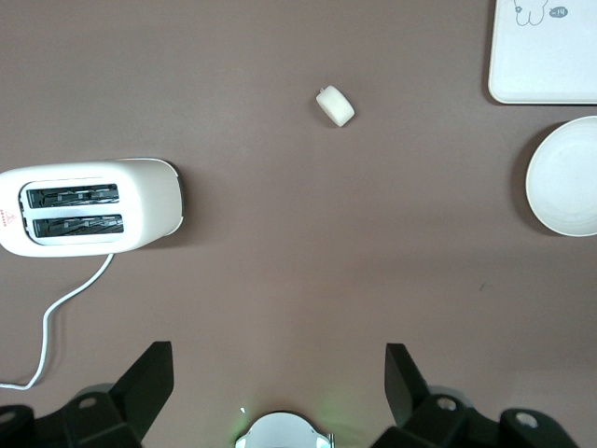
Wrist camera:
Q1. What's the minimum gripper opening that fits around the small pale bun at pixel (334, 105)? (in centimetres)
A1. 4.0

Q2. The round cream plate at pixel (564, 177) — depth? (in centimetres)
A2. 61.6

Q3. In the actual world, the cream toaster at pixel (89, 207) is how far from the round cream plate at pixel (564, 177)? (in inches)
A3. 30.0

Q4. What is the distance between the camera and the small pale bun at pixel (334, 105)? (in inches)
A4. 22.4

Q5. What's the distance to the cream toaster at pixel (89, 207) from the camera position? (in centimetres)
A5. 50.3

